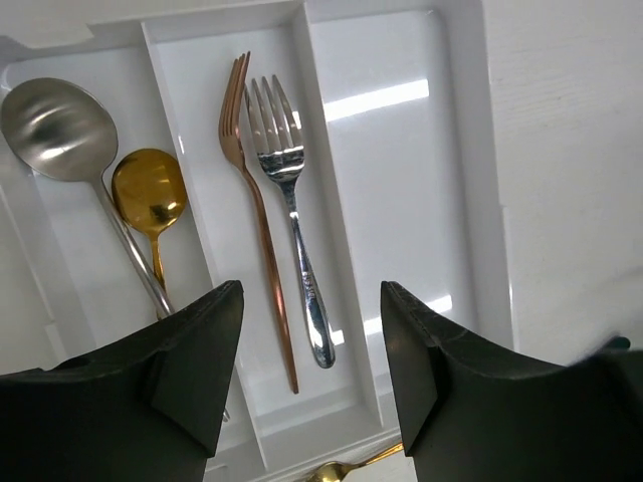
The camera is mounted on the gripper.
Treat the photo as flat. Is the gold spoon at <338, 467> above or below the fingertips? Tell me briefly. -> The gold spoon at <338, 467> appears below the fingertips in the photo.
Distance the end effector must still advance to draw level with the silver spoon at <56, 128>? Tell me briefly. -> Around 84 millimetres to go.
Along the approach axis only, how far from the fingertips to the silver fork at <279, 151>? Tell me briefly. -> Around 104 millimetres forward.
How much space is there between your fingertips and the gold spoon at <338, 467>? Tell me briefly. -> 217 millimetres, roughly.
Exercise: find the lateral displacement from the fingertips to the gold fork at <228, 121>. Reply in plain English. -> 48 millimetres to the left to line up with the gold fork at <228, 121>.
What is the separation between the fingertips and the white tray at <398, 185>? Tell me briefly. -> My estimate: 140 millimetres.
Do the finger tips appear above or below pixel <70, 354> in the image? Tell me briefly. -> In the image, the finger tips are above pixel <70, 354>.
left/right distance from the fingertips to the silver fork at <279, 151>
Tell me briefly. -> It's 20 millimetres to the left.
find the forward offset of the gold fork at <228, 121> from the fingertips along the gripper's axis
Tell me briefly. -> 113 millimetres more.
